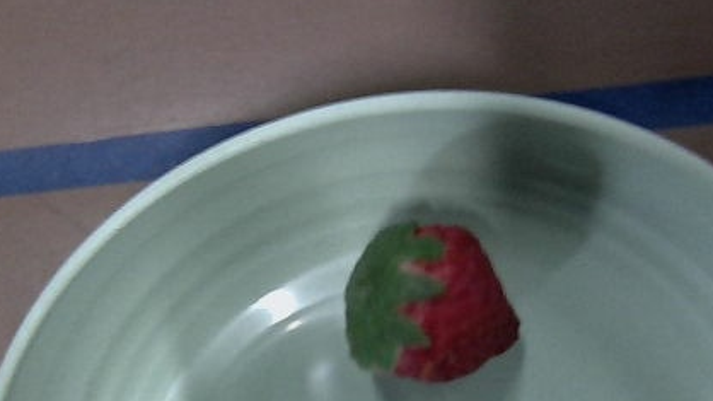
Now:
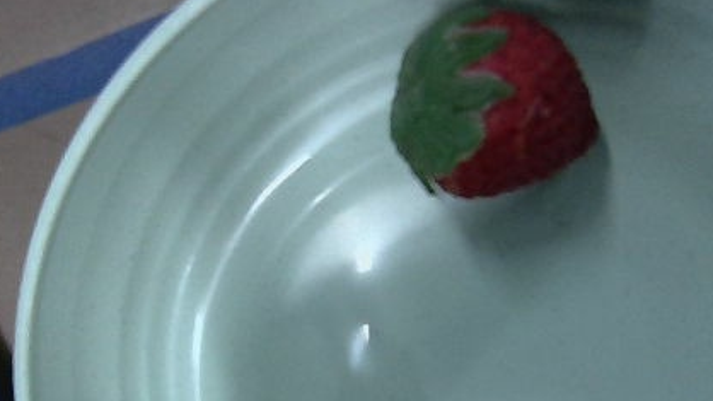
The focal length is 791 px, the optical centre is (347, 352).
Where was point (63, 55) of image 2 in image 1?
[87, 144]
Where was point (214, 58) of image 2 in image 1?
[232, 189]
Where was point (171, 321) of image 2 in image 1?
[133, 400]
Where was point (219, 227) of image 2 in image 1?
[197, 325]
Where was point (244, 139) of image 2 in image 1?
[239, 256]
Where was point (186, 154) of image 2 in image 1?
[185, 259]
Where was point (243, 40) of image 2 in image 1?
[261, 179]
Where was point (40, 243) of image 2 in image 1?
[35, 314]
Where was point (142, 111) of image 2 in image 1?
[158, 219]
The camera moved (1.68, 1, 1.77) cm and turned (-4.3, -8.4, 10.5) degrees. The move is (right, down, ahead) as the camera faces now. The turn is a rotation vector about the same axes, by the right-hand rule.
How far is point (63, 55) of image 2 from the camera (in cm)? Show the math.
In image 1: (87, 144)
Lens distortion: small
With the camera's turn undone = (87, 144) rotated by (4.3, 8.4, -10.5) degrees = (168, 129)
Shift in x = 168 - 63 = 105 px
Pixels from centre = 168 - 347 = -179 px
Depth = (focal length * move right - pixels from centre * move ahead) / shift = (791 * 1.68 - (-179) * 1.77) / 105 = (1328.88 - (-316.83)) / 105 = 1645.71 / 105 = 15.7 cm
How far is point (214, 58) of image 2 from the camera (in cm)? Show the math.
In image 1: (232, 189)
Lens distortion: small
With the camera's turn undone = (232, 189) rotated by (4.3, 8.4, -10.5) degrees = (314, 142)
Shift in x = 314 - 214 = 100 px
Pixels from centre = 314 - 347 = -33 px
Depth = (focal length * move right - pixels from centre * move ahead) / shift = (791 * 1.68 - (-33) * 1.77) / 100 = (1328.88 - (-58.41)) / 100 = 1387.29 / 100 = 13.9 cm
